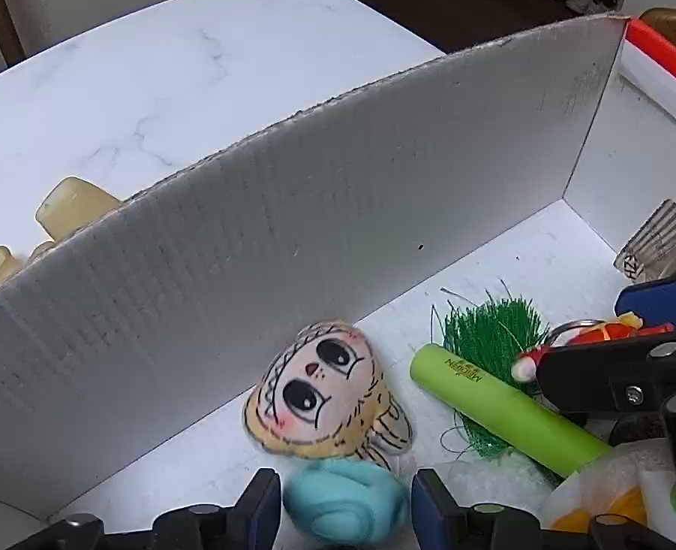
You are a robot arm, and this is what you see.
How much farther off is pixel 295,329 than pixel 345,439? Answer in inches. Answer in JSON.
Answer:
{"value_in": 1.2}
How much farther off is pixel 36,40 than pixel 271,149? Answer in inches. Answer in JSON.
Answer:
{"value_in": 30.9}
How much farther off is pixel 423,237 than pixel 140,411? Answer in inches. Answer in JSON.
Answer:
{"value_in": 1.4}
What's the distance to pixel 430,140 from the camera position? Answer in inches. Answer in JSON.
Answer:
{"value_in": 6.7}
